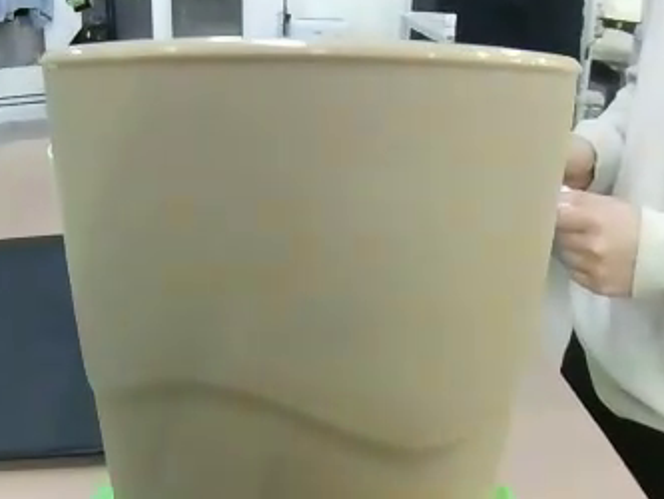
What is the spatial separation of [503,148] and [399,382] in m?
0.029

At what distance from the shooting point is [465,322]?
0.267 feet

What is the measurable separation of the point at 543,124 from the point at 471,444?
4.3 centimetres

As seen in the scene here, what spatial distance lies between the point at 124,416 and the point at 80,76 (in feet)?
0.144

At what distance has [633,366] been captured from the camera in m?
0.634

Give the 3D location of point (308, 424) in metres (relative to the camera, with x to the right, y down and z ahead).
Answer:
(-0.003, 0.020, 0.082)

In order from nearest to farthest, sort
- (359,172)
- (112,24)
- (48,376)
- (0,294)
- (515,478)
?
(359,172) < (515,478) < (48,376) < (0,294) < (112,24)

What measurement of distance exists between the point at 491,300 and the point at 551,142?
0.020 meters

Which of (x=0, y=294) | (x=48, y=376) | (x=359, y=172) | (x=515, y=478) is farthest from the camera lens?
(x=0, y=294)

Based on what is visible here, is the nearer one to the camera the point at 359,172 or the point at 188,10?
the point at 359,172

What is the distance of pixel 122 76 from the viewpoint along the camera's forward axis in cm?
6.9

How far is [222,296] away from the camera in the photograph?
0.249 ft

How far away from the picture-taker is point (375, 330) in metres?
0.078

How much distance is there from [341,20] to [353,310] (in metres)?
4.325

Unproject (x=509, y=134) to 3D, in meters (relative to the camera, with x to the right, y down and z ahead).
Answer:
(0.019, -0.012, 0.074)

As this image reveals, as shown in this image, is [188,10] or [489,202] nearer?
[489,202]

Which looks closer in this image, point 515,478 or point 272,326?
point 272,326

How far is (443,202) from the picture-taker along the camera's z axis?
74 millimetres

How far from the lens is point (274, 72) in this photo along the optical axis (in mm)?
66

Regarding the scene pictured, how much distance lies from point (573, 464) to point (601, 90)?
313.5 centimetres

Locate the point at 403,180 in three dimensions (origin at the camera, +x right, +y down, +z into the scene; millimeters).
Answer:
(7, -7, 72)

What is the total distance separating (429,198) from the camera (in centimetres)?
7.3

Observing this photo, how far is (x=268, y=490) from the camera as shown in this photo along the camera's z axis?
8.7 cm
